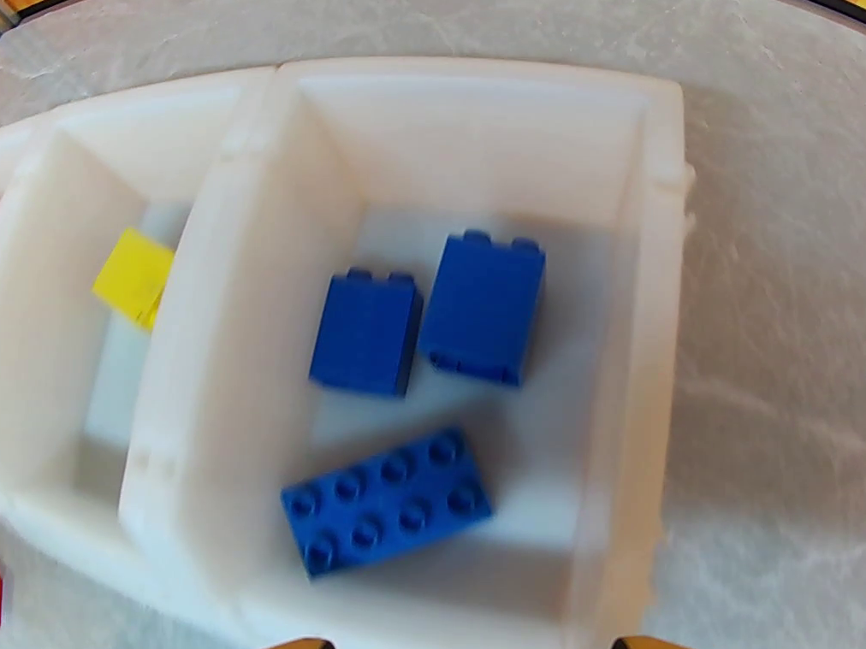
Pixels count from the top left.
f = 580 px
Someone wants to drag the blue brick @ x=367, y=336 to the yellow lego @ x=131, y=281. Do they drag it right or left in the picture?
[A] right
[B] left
[B]
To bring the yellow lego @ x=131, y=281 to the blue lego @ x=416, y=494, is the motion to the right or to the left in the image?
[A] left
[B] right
[B]
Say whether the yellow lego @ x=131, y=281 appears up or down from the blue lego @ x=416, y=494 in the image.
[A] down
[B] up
[B]
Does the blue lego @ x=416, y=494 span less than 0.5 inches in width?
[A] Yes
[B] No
[B]
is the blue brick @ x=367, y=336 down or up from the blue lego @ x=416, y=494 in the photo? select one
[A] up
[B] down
[A]
